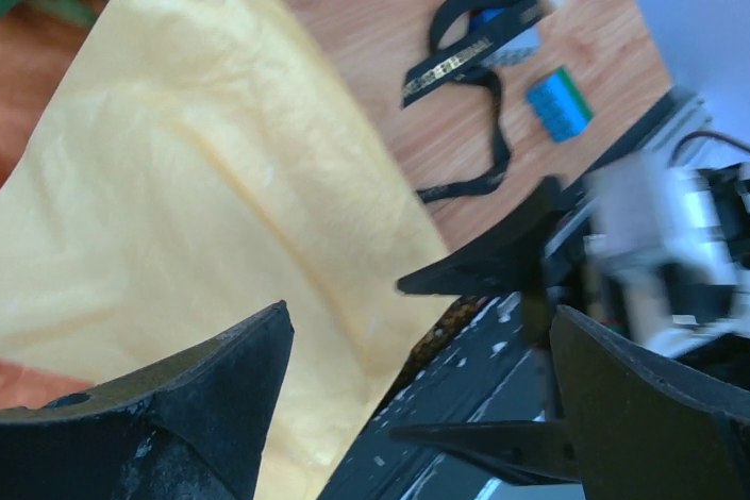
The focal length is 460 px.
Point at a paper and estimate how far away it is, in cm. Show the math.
Position in the image: (205, 197)
Edge pixels: (40, 124), (407, 354)
Size in pixels = sqrt((407 - 40)^2 + (354 - 124)^2) = 433 px
Actual size ≈ 25.2 cm
Depth = focal length * actual size / size in pixels = 460 * 25.2 / 433 = 26.8 cm
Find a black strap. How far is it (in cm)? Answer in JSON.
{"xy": [452, 63], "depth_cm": 40.1}
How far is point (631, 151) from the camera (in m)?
0.57
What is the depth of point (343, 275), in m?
0.31
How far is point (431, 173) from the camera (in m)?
0.40
